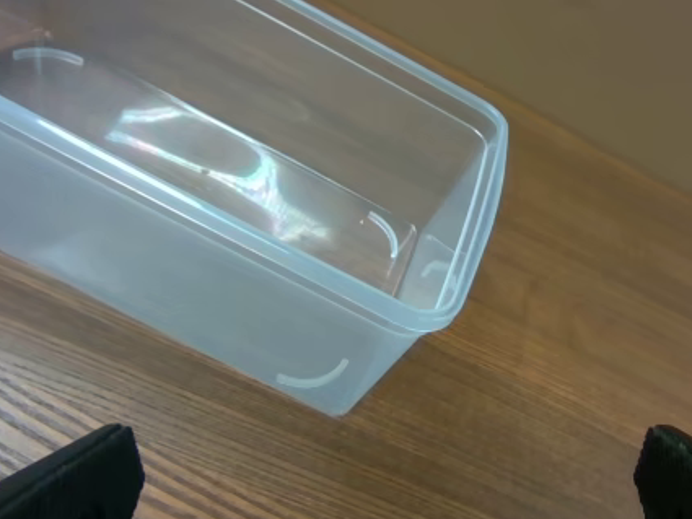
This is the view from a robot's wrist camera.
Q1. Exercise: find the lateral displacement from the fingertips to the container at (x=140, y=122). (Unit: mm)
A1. Left by 161mm.

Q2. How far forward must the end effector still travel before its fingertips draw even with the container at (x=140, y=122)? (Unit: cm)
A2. About 26.9cm.

